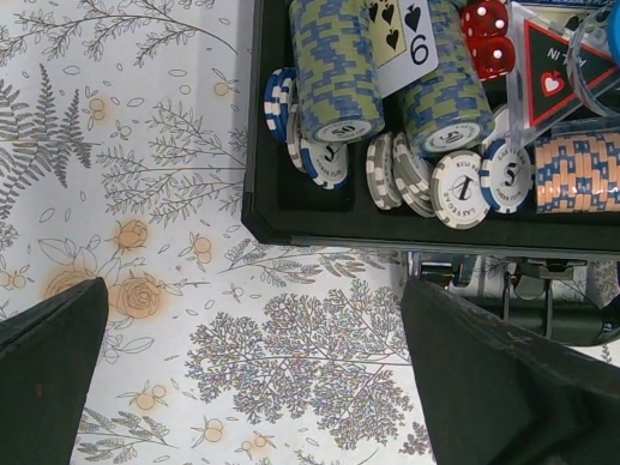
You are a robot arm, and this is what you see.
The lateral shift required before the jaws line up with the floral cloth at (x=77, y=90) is 0.115 metres left.
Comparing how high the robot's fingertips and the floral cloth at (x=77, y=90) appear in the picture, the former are lower.
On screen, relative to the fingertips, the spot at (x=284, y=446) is lower.
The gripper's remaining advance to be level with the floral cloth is 0.191 metres.
